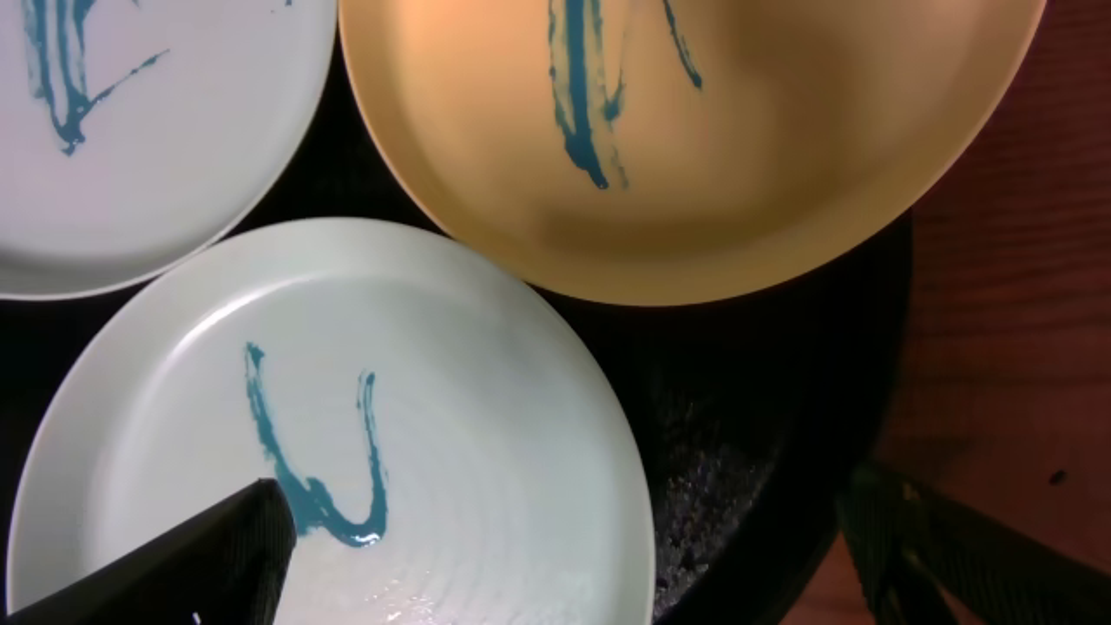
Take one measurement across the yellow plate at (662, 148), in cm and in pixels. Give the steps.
True size ≈ 15.0 cm
Opposite edges: (382, 152), (959, 152)
Size in pixels = 959 - 382 = 577 px
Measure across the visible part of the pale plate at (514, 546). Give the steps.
True size ≈ 17.3 cm
Opposite edges: (44, 421), (625, 421)
Size in pixels = 625 - 44 = 581 px
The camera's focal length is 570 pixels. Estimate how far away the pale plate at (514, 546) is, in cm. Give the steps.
Depth = focal length · true size / size in pixels = 570 · 17.3 / 581 = 17.0 cm
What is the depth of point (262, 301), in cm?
17.9
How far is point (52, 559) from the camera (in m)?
0.171
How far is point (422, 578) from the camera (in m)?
0.172
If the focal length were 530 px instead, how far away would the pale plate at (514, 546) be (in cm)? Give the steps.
Depth = focal length · true size / size in pixels = 530 · 17.3 / 581 = 15.8 cm
